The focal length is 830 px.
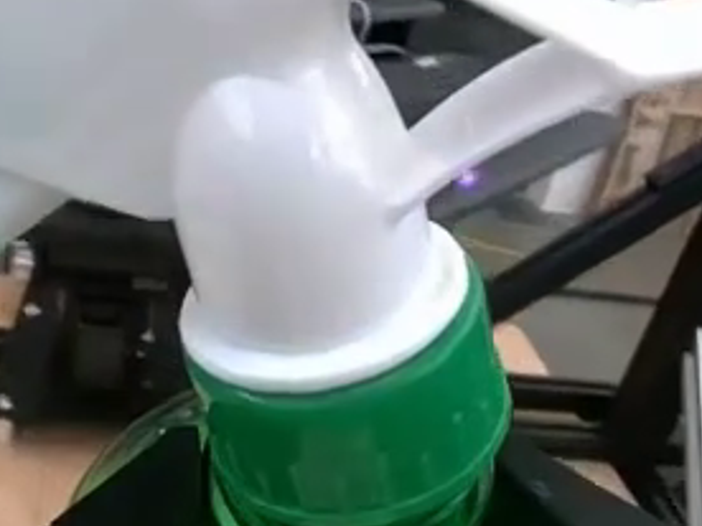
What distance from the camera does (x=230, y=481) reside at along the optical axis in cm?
8.5

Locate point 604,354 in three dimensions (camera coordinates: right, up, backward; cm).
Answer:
(73.5, -27.4, -250.5)

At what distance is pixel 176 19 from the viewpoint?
7.7 cm

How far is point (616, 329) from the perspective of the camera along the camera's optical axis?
2.67m

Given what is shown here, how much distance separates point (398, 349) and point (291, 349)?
1.0cm

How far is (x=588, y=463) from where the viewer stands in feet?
1.92

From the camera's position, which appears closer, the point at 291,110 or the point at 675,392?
the point at 291,110

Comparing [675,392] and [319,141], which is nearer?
[319,141]

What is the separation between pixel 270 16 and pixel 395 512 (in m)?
0.05

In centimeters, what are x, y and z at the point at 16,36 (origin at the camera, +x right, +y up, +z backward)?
(-3.3, 2.3, -8.0)

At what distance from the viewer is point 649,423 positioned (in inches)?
22.87

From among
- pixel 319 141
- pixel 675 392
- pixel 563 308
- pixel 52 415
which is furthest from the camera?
pixel 563 308

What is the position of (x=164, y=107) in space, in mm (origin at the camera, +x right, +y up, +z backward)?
(-19, 15, -81)

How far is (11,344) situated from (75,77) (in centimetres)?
47.6

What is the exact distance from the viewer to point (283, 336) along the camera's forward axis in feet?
0.26

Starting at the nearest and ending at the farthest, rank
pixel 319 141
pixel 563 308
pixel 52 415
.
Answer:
pixel 319 141
pixel 52 415
pixel 563 308

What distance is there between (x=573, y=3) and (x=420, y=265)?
27 millimetres

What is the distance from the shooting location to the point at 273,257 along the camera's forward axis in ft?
0.25

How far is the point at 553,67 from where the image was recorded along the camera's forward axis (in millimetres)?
76

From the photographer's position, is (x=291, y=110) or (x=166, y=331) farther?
(x=166, y=331)

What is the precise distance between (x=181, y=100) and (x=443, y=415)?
0.132ft

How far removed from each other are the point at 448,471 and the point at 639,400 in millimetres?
531

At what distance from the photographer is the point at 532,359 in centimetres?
68.7
